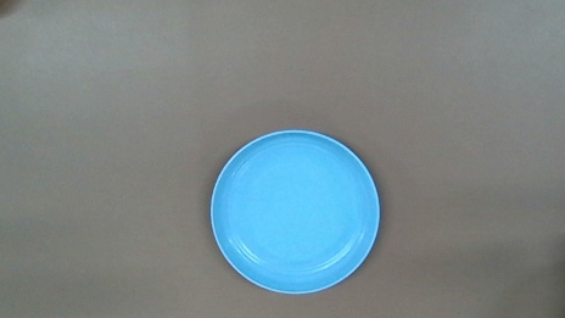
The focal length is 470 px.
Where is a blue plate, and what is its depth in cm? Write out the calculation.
Position in the image: (294, 199)
Edge pixels: (211, 212), (379, 212)
Size in the image = 379 − 211 = 168 px
Real size ≈ 20.1 cm
Distance = focal length × real size ÷ size in the image = 470 × 20.1 ÷ 168 = 56.2 cm
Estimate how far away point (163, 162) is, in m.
0.57
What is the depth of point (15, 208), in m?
0.59
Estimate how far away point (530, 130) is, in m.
0.56
